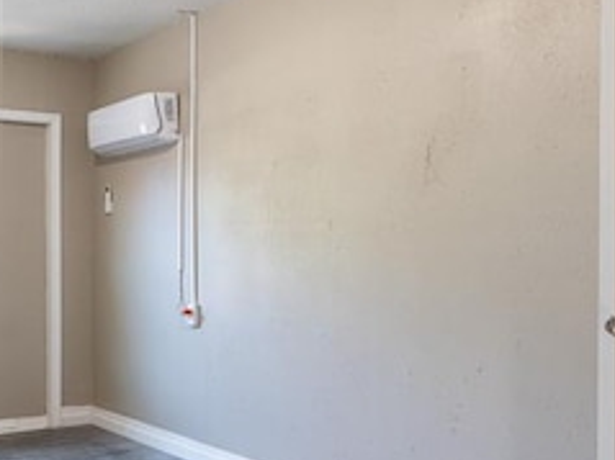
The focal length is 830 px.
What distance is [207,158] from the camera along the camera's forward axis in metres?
4.33

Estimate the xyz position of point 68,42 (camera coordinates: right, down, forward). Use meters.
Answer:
(-1.44, -1.14, 4.86)

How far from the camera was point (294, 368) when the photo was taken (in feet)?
12.5

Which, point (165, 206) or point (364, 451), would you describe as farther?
point (165, 206)

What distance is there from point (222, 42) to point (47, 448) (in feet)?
8.03

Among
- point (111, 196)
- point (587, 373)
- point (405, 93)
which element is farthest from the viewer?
point (111, 196)

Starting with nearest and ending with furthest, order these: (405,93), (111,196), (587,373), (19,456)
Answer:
(587,373), (405,93), (19,456), (111,196)

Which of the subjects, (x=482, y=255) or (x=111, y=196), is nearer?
(x=482, y=255)

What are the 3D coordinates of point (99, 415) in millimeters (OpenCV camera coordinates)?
(-1346, 1202, 5167)

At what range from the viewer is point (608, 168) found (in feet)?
8.68

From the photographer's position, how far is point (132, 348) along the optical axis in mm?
4903

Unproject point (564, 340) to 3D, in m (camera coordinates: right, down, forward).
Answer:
(0.79, 0.36, 2.87)

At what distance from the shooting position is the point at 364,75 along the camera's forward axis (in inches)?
138

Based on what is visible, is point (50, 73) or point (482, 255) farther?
point (50, 73)

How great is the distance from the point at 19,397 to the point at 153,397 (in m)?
0.92

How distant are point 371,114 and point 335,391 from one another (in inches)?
46.0

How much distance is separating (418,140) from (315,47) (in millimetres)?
732

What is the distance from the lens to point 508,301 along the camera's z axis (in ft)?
9.92

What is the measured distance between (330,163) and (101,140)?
181 cm

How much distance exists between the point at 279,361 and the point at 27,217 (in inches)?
81.8

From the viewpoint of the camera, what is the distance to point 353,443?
11.6ft

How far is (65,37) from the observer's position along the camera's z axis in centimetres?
475

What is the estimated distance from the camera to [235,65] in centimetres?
416
